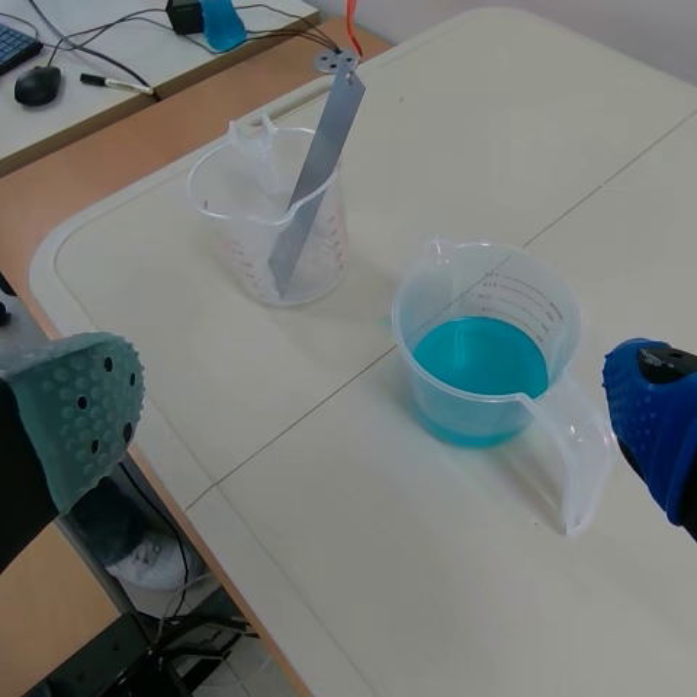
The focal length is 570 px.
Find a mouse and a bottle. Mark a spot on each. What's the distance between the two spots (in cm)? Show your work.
Mouse: at (35, 86), depth: about 88.4 cm
Bottle: at (222, 28), depth: about 95.1 cm
Gap in the image plane: about 30.1 cm
Depth gap = 95.1 - 88.4 = 6.7 cm
Distance = sqrt(gap in the image plane^2 + depth gap^2) = sqrt(30.1^2 + 6.7^2) = 30.8 cm
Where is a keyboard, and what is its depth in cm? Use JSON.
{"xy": [6, 47], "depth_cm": 96.2}
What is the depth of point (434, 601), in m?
0.281
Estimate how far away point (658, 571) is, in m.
0.286
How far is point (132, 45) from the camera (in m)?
0.980
